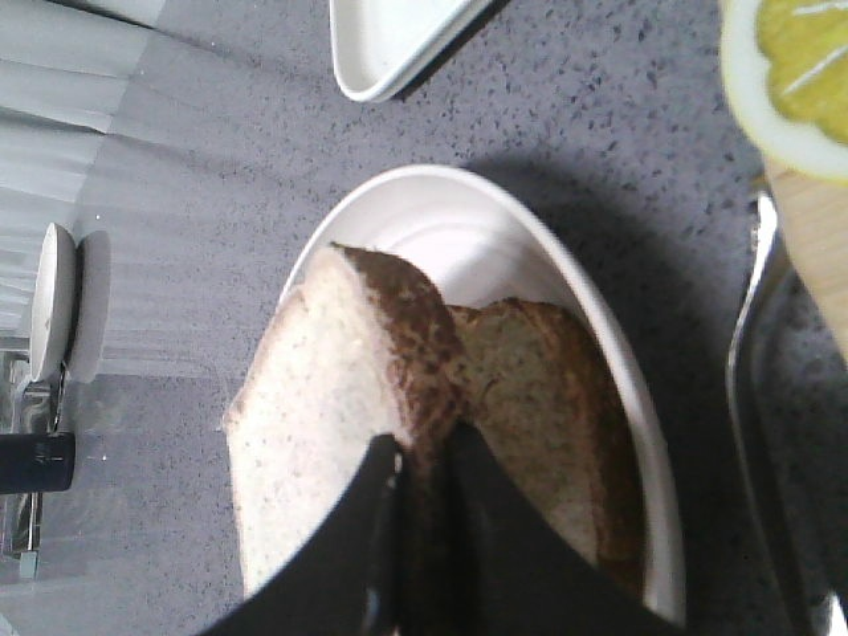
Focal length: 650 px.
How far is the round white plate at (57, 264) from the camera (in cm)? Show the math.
True size ≈ 19.9 cm
Opposite edges: (44, 378), (62, 228)
Size in pixels = √((62 - 44)² + (378 - 228)²) = 151 px
Distance = focal length × true size / size in pixels = 650 × 19.9 / 151 = 85.7 cm
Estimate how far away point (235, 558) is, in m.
0.339
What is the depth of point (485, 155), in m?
0.209
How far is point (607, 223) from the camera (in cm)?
16.6
